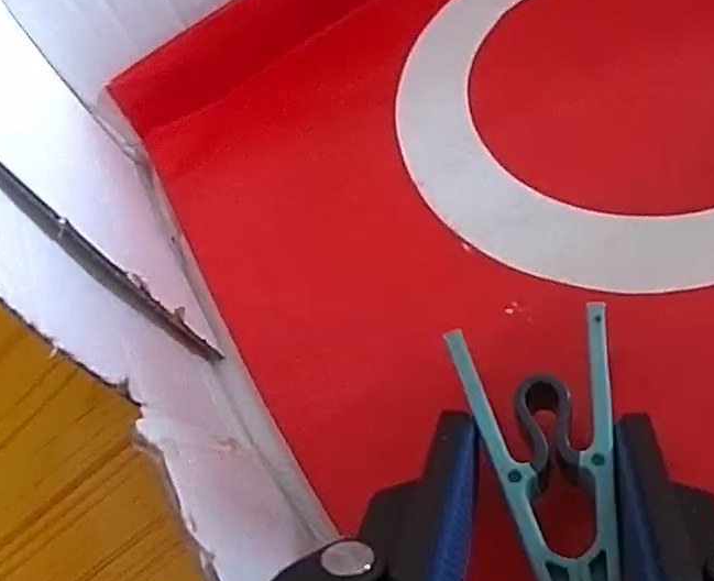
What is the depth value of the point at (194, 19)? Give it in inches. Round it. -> Maybe 7 inches.
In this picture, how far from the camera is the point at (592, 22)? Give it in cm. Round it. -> It's roughly 18 centimetres from the lens.
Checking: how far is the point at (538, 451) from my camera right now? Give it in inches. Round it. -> Roughly 4 inches from the viewpoint.
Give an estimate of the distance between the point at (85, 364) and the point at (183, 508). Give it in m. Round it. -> roughly 0.03 metres
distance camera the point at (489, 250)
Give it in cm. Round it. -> I'd estimate 16 centimetres.
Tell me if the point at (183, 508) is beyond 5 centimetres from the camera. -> Yes
